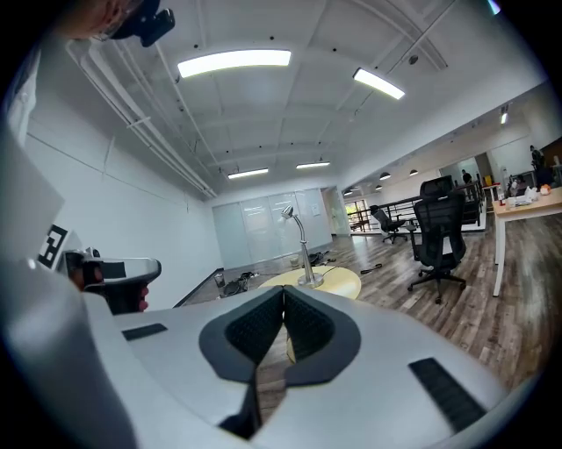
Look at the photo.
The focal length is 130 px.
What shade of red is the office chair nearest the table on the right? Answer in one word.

Black

depth from camera for the surface at column 227, row 295

2.14 meters.

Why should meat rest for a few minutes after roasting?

Resting helps the meat hold on to its juices when it is cut.

nearer the camera? the lamp at pixel column 302, row 245 or the surface at column 244, row 253

The lamp at pixel column 302, row 245.

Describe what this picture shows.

A wide-angle view from behind a gripper shows a bright white-walled office with a wood-look floor, a round-edged yellow surface, desk chairs and a table on the right.

Which is the more distant of the surface at column 223, row 240 and the surface at column 360, row 121?

The surface at column 223, row 240.

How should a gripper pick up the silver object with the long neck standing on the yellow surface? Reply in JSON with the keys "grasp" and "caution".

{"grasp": "Close the jaws gently around the upright neck, near the base", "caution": "Lift slowly and keep it upright so it doesn't tip or bend"}

